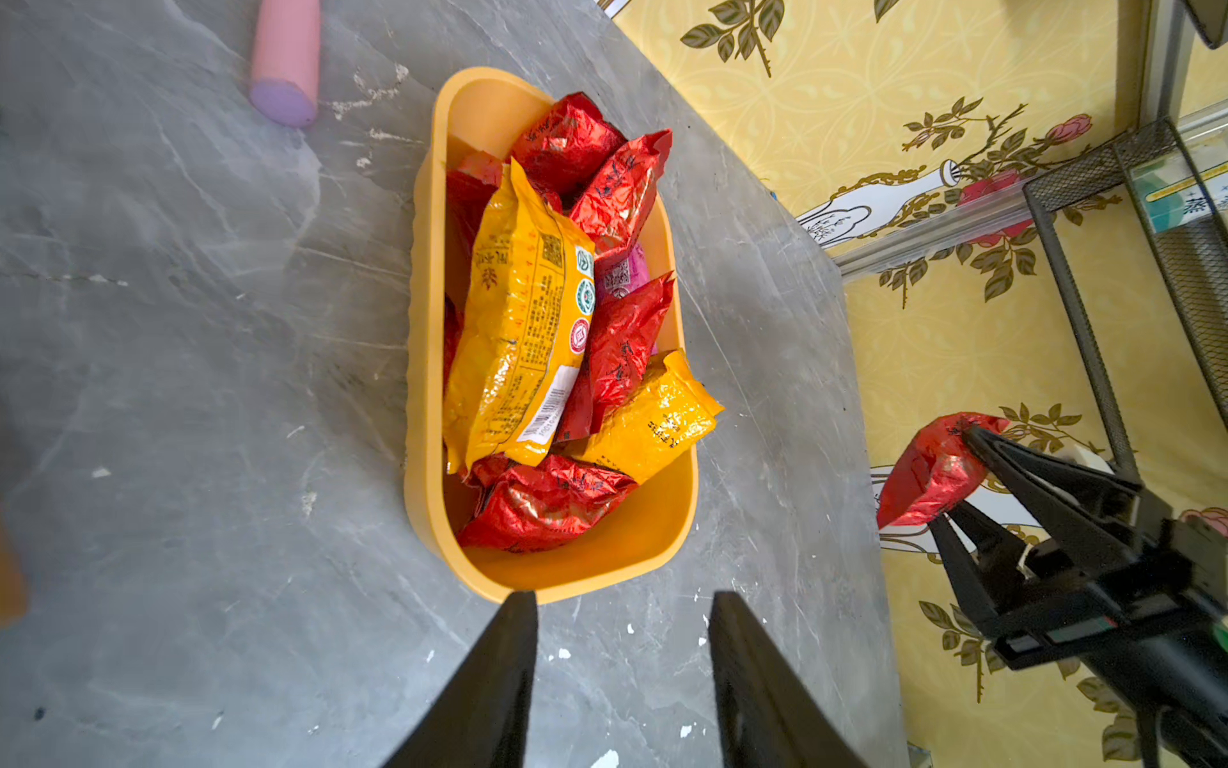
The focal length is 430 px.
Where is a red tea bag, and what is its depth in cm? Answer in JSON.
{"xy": [611, 209], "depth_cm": 23.5}
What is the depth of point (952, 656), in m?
0.61
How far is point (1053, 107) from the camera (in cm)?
55.1
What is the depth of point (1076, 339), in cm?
57.1
